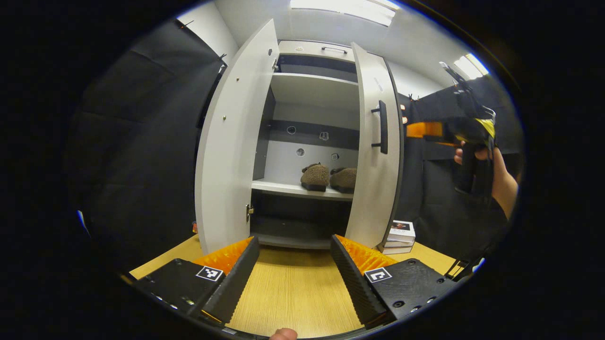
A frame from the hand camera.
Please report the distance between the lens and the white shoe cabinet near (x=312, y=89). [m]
0.554
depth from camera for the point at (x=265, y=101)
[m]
0.489
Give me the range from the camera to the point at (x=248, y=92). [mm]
314
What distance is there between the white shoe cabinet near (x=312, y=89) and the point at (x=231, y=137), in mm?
456
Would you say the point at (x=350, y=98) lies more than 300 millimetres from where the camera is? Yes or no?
Yes
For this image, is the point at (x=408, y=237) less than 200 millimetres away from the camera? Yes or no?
No
